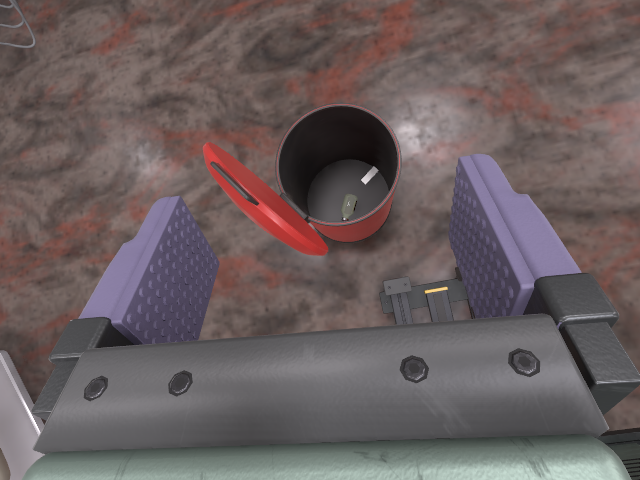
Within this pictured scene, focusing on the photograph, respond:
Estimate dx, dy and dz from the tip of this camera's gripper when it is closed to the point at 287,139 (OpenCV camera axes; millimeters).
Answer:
(-67, -196, 579)

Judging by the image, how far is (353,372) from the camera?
0.201 feet

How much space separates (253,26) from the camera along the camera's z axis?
3.692 feet

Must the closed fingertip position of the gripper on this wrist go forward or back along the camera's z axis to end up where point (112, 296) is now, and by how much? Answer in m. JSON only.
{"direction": "back", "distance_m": 0.038}

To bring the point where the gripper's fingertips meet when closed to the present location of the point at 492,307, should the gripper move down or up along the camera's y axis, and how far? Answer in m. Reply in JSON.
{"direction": "down", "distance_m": 0.027}

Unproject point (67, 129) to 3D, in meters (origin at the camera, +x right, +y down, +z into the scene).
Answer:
(-0.862, -0.377, 1.187)

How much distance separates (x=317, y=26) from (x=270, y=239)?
685 mm

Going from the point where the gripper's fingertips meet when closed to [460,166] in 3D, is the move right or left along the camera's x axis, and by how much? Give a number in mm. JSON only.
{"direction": "right", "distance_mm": 44}

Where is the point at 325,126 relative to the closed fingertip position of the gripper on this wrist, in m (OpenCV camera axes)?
(0.012, -0.244, 0.643)

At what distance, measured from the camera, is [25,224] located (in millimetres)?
1171

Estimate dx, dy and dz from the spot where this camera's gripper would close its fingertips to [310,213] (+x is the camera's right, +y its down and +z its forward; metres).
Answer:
(-0.028, -0.068, 0.872)

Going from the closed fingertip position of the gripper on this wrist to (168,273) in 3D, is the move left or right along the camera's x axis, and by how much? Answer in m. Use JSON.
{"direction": "left", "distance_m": 0.048}

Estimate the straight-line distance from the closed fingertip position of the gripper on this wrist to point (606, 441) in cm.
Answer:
82.5

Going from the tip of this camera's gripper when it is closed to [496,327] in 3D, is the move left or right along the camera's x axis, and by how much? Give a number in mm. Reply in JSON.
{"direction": "right", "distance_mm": 31}

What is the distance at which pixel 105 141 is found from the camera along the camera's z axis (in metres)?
1.16

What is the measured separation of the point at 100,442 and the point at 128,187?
1.24m

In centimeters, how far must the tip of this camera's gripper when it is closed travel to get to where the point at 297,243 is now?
34.1

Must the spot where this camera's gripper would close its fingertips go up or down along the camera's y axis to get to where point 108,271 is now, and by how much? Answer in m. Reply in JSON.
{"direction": "down", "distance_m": 0.018}

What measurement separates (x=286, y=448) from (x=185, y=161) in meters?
1.17

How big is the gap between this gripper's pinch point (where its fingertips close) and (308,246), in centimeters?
34.8
